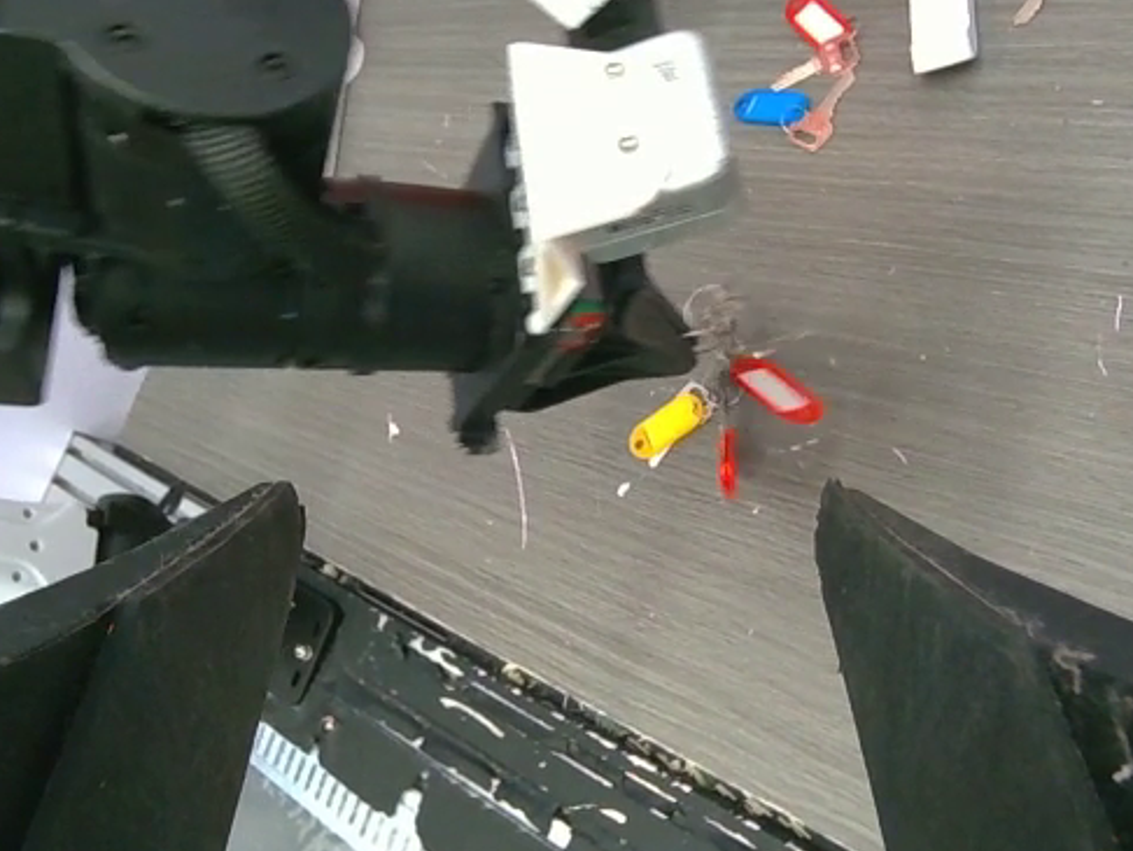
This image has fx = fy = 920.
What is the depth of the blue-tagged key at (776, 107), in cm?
56.4
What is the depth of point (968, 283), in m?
0.447
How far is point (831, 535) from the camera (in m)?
0.143
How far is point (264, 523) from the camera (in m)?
0.133
